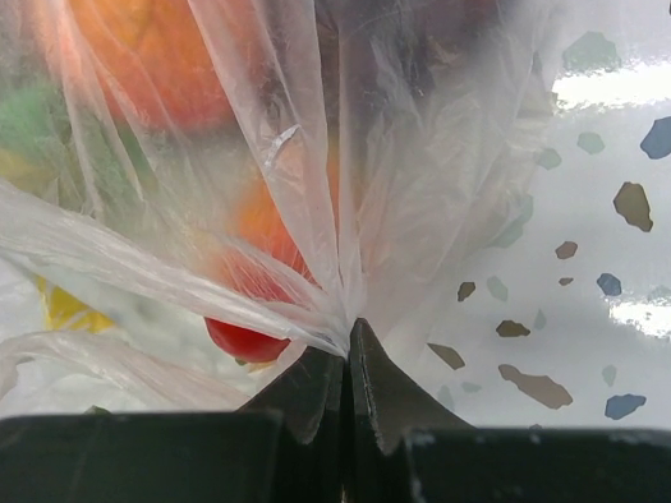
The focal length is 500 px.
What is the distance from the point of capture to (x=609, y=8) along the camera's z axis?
18.0cm

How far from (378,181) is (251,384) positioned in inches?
4.95

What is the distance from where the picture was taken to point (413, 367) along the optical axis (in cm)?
23.2

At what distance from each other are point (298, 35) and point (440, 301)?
5.00 inches

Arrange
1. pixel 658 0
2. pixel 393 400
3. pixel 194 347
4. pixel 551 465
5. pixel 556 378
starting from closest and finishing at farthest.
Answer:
1. pixel 551 465
2. pixel 393 400
3. pixel 658 0
4. pixel 556 378
5. pixel 194 347

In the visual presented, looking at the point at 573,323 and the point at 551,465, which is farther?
the point at 573,323

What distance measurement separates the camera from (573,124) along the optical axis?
189 millimetres

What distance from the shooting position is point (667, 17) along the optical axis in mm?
172

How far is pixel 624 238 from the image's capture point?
0.186m

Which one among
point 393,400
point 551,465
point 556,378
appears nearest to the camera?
point 551,465

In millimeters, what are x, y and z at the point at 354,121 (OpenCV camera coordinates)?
(8, -53, 208)

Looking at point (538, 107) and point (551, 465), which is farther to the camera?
point (538, 107)

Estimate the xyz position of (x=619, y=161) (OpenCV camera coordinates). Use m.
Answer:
(0.106, -0.034, 0.184)

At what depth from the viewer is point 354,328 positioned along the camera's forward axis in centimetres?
13.6

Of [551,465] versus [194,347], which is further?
[194,347]

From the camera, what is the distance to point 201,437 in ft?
0.108

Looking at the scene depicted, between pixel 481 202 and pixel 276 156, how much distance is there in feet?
0.284

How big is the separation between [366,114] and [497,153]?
5.6cm

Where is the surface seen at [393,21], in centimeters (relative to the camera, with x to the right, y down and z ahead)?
(2.3, -9.3, 20.4)

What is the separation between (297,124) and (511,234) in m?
0.099

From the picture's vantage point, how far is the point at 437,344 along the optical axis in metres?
0.225

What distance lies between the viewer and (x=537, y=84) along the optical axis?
19.3 centimetres

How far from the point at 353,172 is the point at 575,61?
0.094 meters
